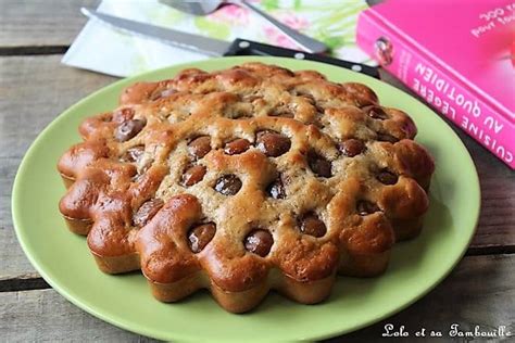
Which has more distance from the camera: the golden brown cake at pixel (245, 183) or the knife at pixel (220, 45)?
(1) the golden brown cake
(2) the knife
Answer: (2)
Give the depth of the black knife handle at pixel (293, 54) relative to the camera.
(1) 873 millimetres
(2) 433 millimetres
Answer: (1)
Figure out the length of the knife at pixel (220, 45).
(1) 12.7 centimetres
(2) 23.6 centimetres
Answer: (2)
